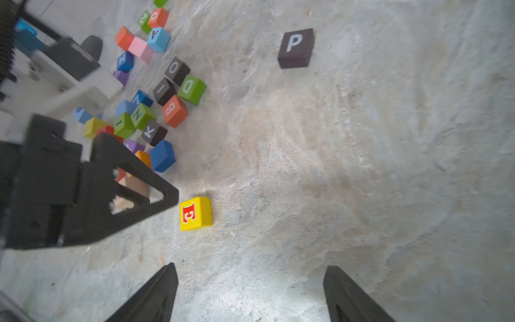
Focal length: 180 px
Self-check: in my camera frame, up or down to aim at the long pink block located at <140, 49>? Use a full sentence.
Pointing the TCP at the long pink block located at <140, 49> means moving it in the image up.
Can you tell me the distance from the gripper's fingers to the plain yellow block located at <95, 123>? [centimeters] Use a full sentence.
Right now, the plain yellow block located at <95, 123> is 39.0 cm from the gripper tips.
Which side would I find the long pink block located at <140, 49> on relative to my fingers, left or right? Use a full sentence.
To grasp the long pink block located at <140, 49>, the jaws have to slide left.
